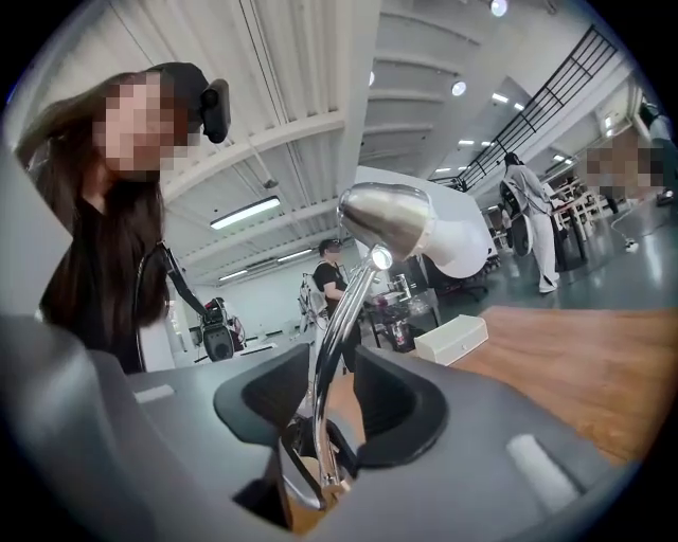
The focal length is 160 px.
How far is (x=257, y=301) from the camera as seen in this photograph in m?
4.866

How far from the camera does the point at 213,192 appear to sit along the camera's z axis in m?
1.875

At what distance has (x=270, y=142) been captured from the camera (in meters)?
1.368

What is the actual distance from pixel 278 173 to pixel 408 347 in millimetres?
2833

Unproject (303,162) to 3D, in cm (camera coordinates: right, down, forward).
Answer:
(-48.4, -153.6, 205.0)

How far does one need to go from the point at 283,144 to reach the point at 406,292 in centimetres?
231.9

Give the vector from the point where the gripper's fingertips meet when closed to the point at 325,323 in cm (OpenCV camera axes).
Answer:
(-10.3, 48.5, 141.2)

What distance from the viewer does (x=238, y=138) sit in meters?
1.301

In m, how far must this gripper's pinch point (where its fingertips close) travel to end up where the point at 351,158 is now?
2.398

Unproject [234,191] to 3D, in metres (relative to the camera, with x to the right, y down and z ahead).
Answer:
(-1.557, -1.180, 2.061)

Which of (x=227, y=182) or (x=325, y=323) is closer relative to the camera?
(x=325, y=323)

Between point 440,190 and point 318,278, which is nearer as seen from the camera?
point 318,278

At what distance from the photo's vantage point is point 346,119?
1.315 meters

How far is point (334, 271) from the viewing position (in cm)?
158.5

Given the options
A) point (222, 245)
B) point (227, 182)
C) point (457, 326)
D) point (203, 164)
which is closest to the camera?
point (457, 326)

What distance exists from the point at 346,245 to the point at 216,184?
14.146ft

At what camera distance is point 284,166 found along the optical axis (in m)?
2.010

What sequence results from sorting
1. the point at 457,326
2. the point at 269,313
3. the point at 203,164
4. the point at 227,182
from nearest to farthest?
the point at 457,326 < the point at 203,164 < the point at 227,182 < the point at 269,313

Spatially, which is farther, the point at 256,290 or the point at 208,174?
the point at 256,290

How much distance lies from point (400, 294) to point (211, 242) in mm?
4062

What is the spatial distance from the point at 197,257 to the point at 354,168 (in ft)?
13.329

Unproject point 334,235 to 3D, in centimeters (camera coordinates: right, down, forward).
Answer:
(-8.9, -104.5, 500.7)

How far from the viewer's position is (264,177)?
2.044m

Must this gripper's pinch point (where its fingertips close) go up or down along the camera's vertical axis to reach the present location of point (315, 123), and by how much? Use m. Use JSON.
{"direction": "up", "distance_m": 1.592}

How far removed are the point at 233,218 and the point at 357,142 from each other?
2047mm

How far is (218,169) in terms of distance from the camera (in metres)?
1.395

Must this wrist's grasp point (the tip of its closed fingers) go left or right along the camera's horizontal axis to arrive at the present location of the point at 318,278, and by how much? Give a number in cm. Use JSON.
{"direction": "left", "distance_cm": 18.0}
